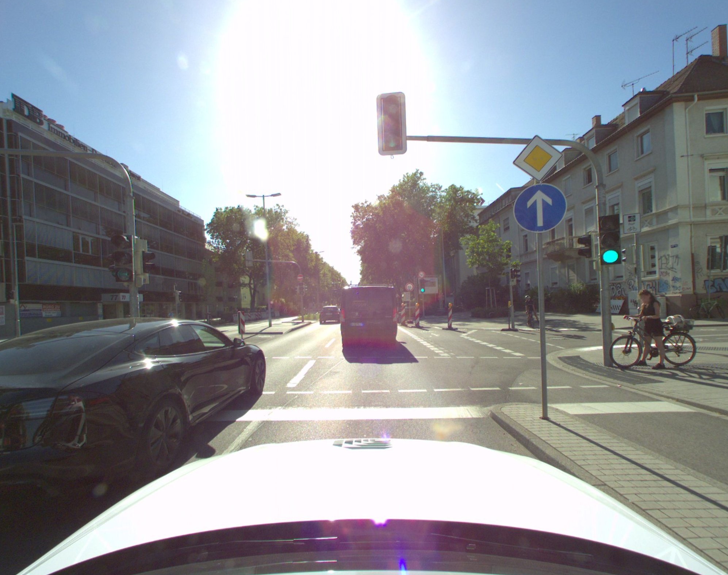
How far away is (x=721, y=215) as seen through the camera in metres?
19.2

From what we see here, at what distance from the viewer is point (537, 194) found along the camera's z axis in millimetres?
4441

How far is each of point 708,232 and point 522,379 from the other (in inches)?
785

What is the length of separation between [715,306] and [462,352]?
56.5 ft

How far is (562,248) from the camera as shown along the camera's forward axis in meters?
30.4

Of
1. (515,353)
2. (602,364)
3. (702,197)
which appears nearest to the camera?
(602,364)

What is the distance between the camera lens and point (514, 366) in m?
8.52

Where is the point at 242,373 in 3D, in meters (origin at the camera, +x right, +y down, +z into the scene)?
(-1.88, 1.31, 5.38)

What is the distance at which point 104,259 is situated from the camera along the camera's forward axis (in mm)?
36975

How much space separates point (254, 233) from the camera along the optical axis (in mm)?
52879

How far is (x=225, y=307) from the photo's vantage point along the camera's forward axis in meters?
70.6

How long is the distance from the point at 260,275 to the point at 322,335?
43767 millimetres

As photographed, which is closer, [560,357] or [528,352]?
[560,357]

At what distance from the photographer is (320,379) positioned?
23.9ft

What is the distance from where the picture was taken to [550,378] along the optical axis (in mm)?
7206

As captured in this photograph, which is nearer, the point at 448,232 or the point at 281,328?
the point at 281,328

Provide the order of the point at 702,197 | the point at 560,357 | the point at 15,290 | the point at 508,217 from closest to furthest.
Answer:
1. the point at 508,217
2. the point at 560,357
3. the point at 702,197
4. the point at 15,290

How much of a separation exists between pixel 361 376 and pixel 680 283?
20.9 meters

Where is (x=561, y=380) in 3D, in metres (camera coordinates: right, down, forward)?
(3.85, 1.80, 6.93)

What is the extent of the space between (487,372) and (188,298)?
5514 centimetres

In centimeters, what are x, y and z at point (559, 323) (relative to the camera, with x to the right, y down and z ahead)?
(1093, 200, 2000)

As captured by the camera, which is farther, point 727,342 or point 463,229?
point 463,229

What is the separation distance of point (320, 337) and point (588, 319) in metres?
15.9
